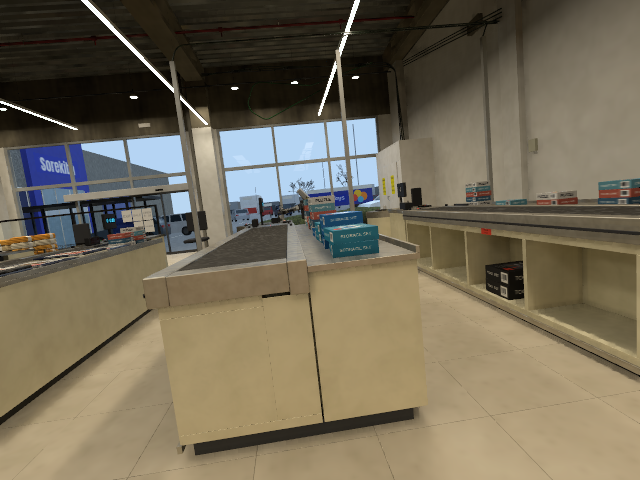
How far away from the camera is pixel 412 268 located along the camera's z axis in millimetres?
1628

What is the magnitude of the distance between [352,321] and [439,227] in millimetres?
2858

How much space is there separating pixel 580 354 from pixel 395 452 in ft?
5.08

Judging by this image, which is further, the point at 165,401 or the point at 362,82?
the point at 362,82

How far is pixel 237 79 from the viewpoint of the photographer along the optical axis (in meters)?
10.93

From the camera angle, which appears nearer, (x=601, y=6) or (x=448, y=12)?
(x=601, y=6)

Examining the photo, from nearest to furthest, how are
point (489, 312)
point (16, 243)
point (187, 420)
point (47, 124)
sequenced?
1. point (187, 420)
2. point (489, 312)
3. point (16, 243)
4. point (47, 124)

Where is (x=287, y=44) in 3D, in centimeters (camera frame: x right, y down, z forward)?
(-98.0, -589.6, 997.4)

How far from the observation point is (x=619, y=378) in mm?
1896

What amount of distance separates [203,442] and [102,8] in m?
9.78

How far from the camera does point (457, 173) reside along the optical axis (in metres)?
8.01

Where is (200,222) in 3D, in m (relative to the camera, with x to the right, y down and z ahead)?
(-2.552, -0.374, 7.061)

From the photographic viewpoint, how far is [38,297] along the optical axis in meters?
2.44

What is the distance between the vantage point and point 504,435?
1561 millimetres

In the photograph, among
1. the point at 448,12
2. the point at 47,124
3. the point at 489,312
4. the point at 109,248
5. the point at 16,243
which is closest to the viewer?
the point at 489,312

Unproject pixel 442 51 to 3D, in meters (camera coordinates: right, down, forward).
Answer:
(2.980, -4.585, 8.044)

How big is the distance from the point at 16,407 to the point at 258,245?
76.46 inches

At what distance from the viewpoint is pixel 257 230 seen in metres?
4.33

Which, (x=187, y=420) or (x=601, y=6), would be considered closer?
(x=187, y=420)

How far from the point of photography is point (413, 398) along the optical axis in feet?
5.57

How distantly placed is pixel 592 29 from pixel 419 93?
5579 millimetres

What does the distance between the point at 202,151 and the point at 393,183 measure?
6.17 meters

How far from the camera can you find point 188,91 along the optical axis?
10499 millimetres
